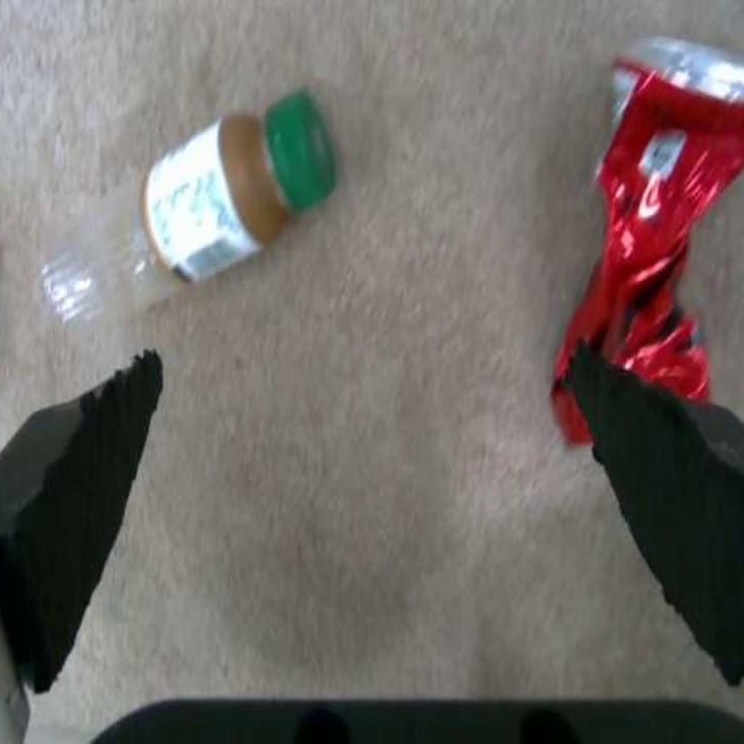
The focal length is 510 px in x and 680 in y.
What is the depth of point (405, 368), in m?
0.263
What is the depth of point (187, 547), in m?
0.328
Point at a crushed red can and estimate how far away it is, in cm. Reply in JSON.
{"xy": [698, 106], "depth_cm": 17.1}
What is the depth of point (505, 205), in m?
0.239
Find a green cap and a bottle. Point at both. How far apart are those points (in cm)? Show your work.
Green cap: at (298, 141), depth ≈ 22.7 cm
Bottle: at (215, 203), depth ≈ 23.4 cm
Gap across the image ≈ 4.3 cm
Depth gap = 23.4 - 22.7 = 0.7 cm
Distance = sqrt(gap across the image^2 + depth gap^2) = sqrt(4.3^2 + 0.7^2) = 4.4 cm
